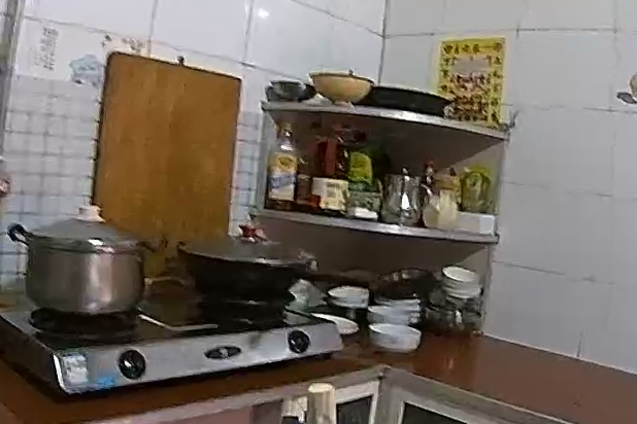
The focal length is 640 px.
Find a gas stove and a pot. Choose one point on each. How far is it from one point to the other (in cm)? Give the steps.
Gas stove: pixel (166, 342), depth ≈ 114.3 cm
Pot: pixel (80, 262), depth ≈ 111.1 cm
Difference across the image ≈ 21.3 cm
Depth difference = 114.3 - 111.1 = 3.2 cm
Straight-line distance = sqrt(difference across the image^2 + depth difference^2) = sqrt(21.3^2 + 3.2^2) = 21.5 cm
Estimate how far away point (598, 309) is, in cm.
171.5
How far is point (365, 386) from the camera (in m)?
1.480
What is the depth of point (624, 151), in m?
1.641
